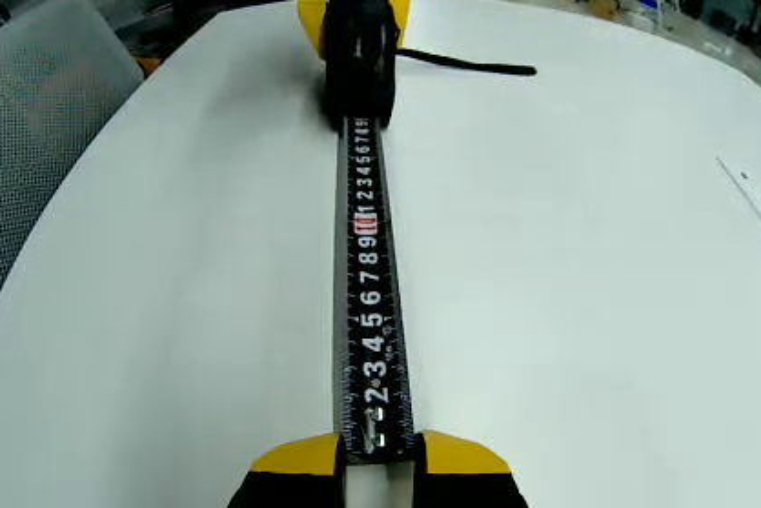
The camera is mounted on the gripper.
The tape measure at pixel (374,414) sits 0.12 m from the camera.
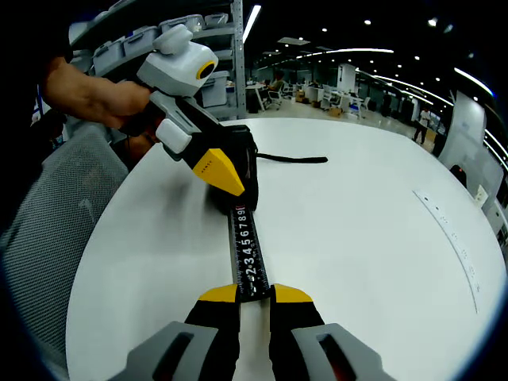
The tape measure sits 0.11 m from the camera.
